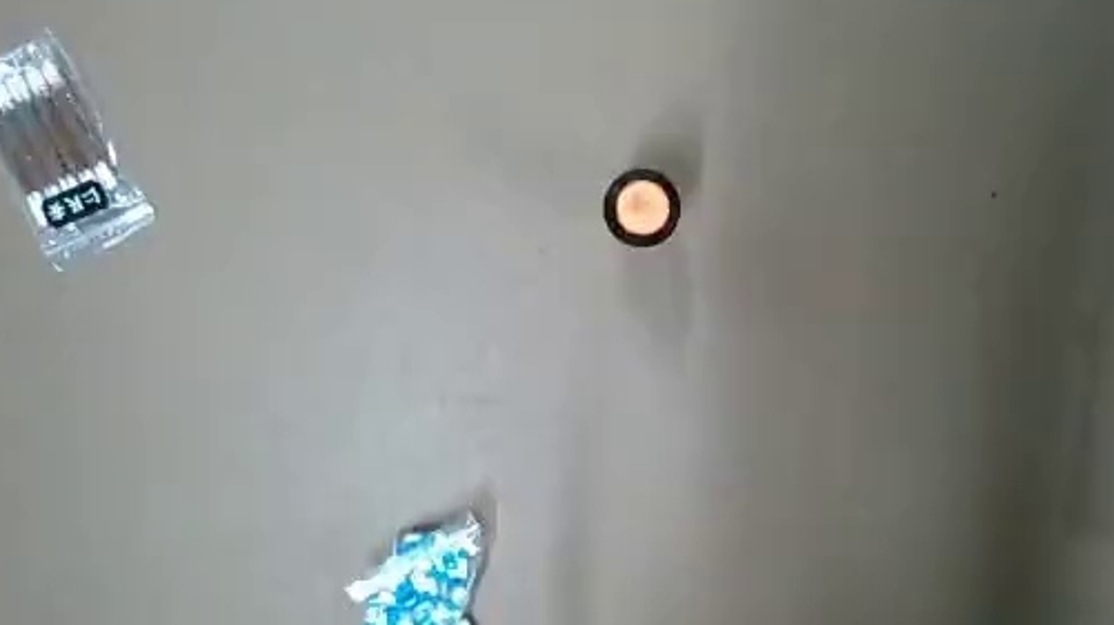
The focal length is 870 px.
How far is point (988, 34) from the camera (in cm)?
55.0
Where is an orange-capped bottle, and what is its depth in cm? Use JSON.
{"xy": [641, 207], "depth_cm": 47.9}
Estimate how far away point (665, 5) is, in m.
0.54
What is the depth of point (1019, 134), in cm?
56.3
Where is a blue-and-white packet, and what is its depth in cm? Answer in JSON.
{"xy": [419, 603], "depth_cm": 59.7}
